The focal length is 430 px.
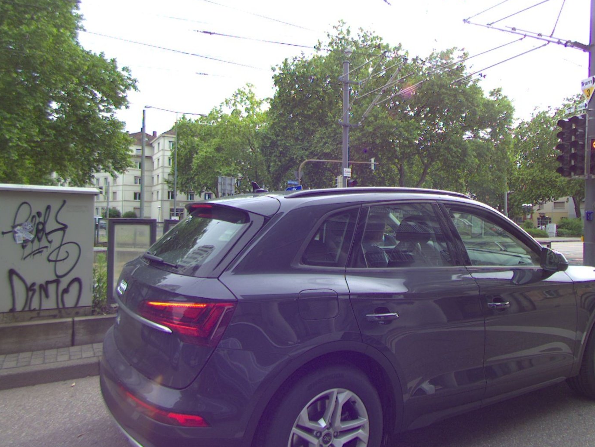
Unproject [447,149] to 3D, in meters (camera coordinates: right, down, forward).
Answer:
(12.86, -6.06, 36.10)

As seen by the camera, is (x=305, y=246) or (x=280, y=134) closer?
(x=305, y=246)

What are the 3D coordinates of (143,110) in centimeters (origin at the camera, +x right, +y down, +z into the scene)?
(-1138, -801, 3156)

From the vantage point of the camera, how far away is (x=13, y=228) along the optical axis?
4.05 metres

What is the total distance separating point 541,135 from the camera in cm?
7222

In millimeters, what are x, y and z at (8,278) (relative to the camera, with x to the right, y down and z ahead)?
(-2669, 487, 4022)

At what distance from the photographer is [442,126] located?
1436 inches

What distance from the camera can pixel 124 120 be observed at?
108ft

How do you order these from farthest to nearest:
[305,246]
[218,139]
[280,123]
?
[218,139], [280,123], [305,246]

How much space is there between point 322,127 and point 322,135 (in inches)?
39.6

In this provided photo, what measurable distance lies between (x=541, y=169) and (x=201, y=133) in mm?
56305

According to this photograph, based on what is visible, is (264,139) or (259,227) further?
(264,139)

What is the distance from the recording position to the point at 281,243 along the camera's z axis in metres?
2.19

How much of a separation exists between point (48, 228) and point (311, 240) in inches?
118

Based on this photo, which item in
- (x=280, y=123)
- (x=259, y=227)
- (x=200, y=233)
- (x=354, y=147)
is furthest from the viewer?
(x=280, y=123)

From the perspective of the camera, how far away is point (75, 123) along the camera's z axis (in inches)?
1182

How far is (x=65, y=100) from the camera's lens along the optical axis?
102 ft

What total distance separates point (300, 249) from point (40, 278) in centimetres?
310

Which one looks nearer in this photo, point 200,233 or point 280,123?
point 200,233

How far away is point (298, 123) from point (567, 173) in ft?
123

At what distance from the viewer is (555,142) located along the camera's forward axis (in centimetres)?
1002

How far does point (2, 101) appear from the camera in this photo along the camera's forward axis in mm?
29764

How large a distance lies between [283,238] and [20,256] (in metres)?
3.13
